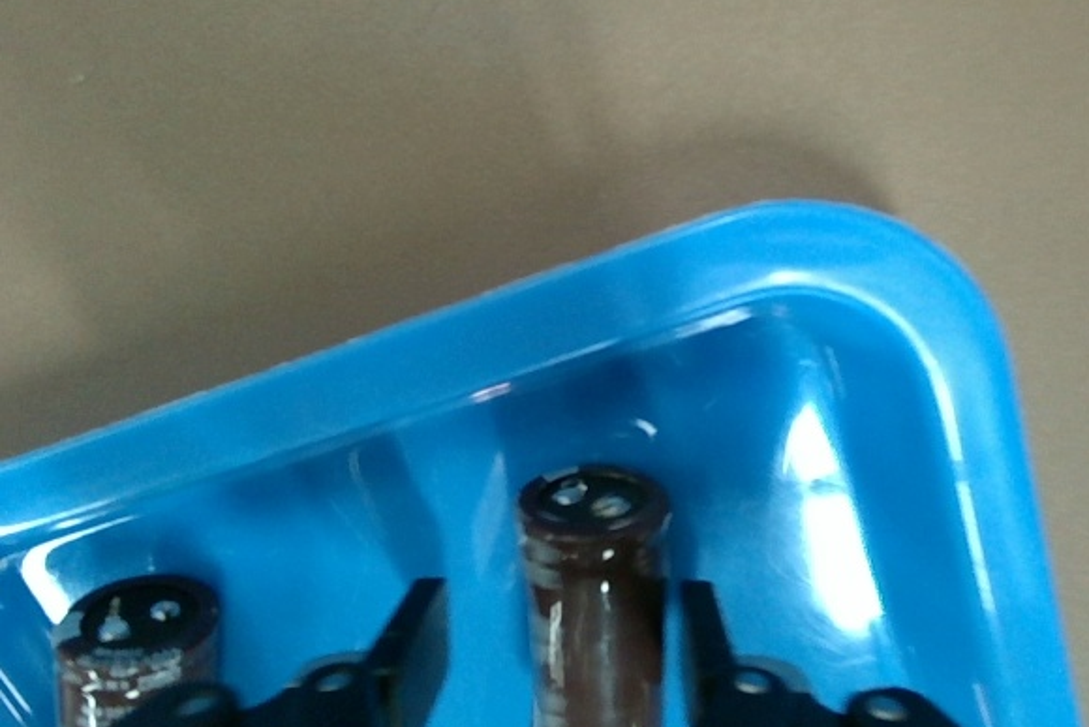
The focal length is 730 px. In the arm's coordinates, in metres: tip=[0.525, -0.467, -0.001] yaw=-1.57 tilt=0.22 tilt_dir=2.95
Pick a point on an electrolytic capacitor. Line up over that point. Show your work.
Electrolytic capacitor: at (592, 635)
Where the gripper would land: (561, 643)
Offset right in the image ~ 0.009 m
Offset up in the image ~ 0.021 m
Image right, in the arm's axes = (cos(yaw), sin(yaw)) = (cos(-1.57), sin(-1.57)) = (0.001, -1.000)
Image up, in the arm's axes = (-sin(yaw), cos(yaw)) = (1.000, 0.001)
Move = offset right * image right + offset up * image up = 0.009 * (0.001, -1.000) + 0.021 * (1.000, 0.001) = (0.021, -0.009) m
New position = tip + move = (0.525, -0.467) + (0.021, -0.009) = (0.546, -0.476) m
Length of the move = sqrt(0.021**2 + (-0.009)**2) = 0.023 m
Lined up to begin with (within 0.02 m)? 0.023 >= 0.02, so no
